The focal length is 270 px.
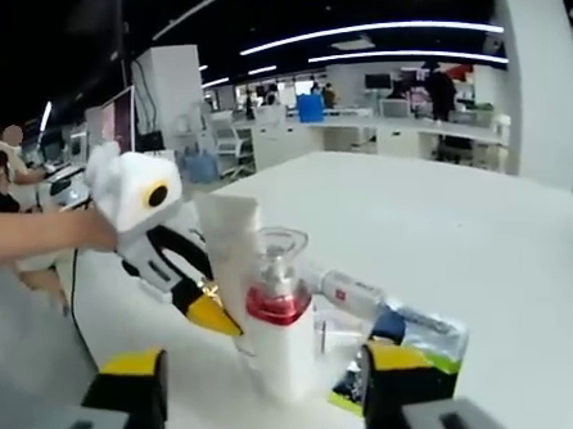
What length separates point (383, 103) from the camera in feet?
10.848

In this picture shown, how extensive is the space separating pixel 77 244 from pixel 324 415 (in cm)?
28.8

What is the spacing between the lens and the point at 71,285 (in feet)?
1.301

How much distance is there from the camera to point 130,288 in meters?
0.394

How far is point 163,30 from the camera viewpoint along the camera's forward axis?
331.1 centimetres

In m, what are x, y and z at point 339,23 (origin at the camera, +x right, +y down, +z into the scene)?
(1.015, -3.392, 3.861)

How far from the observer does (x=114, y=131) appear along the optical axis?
699mm

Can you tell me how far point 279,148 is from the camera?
3.025 m

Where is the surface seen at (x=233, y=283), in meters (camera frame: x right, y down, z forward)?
(-0.037, 0.048, 0.182)

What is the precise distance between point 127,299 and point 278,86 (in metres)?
5.600

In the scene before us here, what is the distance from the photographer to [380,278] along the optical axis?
0.369m

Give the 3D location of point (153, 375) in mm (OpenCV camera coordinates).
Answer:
(-45, 56, 73)

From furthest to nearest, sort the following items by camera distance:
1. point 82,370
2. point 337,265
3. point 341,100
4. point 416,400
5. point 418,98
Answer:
point 341,100 > point 418,98 > point 337,265 > point 82,370 > point 416,400

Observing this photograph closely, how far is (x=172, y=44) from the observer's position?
4.108m

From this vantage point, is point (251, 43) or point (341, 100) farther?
point (341, 100)

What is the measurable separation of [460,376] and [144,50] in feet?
18.433

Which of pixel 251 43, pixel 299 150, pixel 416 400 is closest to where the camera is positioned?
pixel 416 400

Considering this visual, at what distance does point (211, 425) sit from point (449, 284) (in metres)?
0.349

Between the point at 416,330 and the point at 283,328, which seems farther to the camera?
the point at 416,330

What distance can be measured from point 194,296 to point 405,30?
5.856 metres

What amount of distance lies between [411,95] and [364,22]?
60.50 inches

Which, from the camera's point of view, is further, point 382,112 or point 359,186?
point 382,112

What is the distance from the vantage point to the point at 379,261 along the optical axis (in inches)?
16.06
